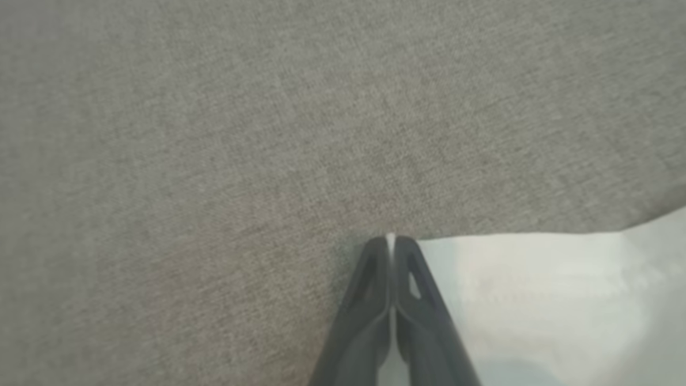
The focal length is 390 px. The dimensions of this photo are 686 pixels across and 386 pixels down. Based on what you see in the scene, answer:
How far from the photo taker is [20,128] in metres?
0.13

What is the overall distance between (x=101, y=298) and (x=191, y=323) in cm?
2.5

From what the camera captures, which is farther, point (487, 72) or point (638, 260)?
point (487, 72)

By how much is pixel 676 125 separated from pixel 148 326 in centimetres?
16.6

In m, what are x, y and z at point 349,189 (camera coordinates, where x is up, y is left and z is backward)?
(0.001, -0.002, -0.111)

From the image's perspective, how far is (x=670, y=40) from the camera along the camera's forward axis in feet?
0.40

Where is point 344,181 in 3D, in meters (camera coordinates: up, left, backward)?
(0.003, -0.001, -0.112)

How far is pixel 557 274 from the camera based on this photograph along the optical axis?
0.10 m

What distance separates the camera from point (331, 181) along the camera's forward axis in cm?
11.2

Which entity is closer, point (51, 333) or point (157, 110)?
point (51, 333)

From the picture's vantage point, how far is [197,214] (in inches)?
4.40

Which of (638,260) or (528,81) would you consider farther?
(528,81)

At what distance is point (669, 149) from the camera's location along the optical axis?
108 millimetres

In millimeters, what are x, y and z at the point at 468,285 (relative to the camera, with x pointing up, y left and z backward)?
(-25, -33, -98)

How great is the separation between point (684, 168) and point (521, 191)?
55mm

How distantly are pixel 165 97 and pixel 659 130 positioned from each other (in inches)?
6.09

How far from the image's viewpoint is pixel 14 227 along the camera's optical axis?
0.12 metres

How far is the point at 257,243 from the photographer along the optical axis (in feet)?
0.35

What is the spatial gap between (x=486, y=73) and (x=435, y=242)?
59 mm

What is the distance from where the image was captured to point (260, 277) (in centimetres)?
10.4

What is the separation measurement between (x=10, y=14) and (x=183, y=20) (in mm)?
63
